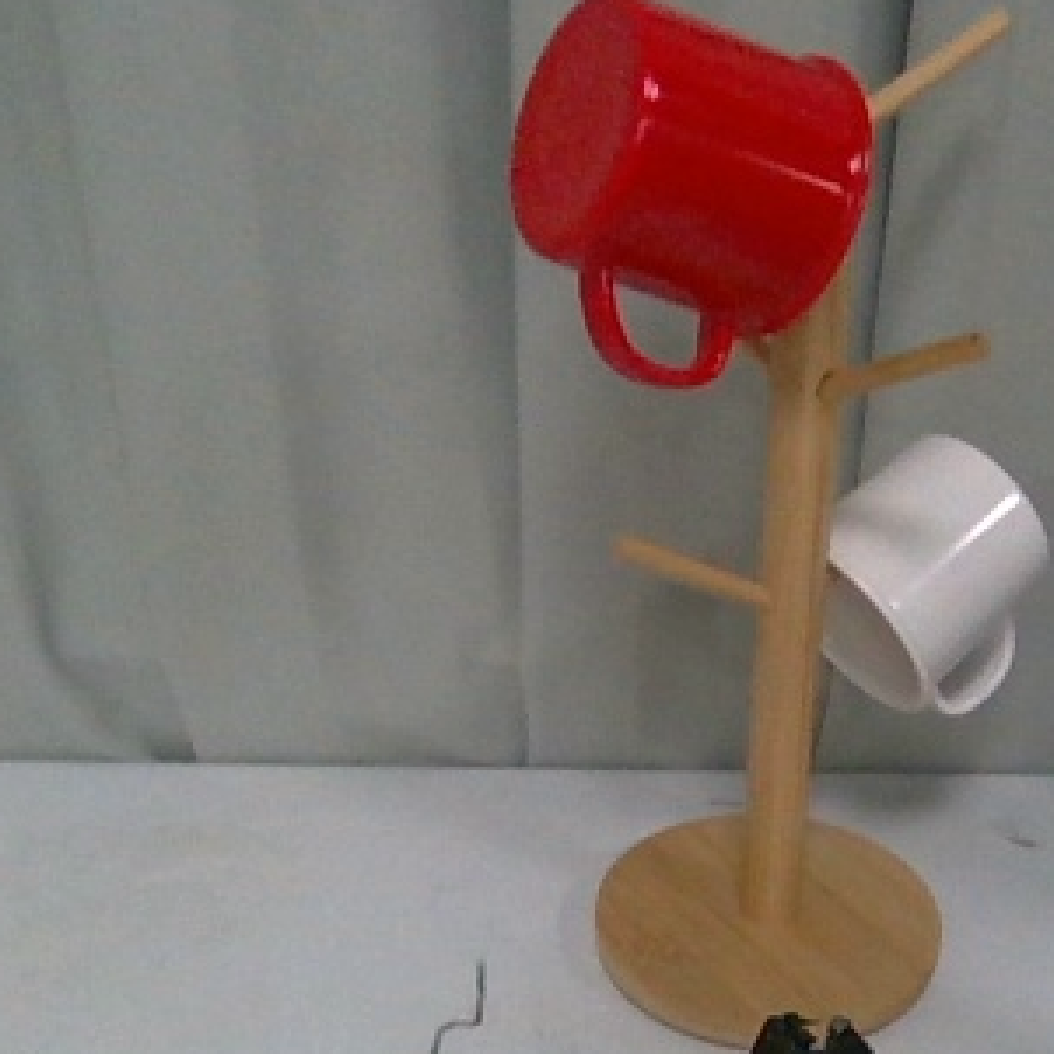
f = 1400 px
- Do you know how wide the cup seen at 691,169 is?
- approx. 9.0 cm
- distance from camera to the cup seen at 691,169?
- approx. 33.1 cm
